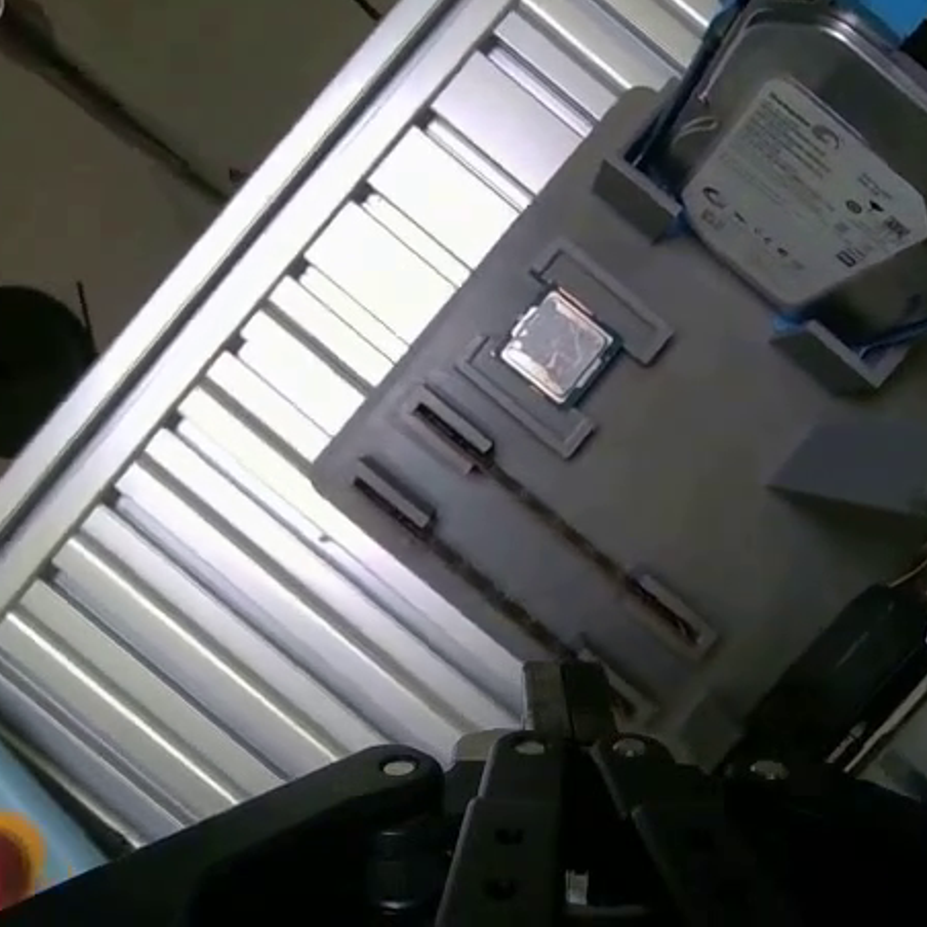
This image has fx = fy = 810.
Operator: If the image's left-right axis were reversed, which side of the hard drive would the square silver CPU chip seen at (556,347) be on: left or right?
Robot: right
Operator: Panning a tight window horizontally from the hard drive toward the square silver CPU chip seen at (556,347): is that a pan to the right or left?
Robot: left
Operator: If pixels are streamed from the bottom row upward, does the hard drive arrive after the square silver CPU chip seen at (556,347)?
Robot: yes
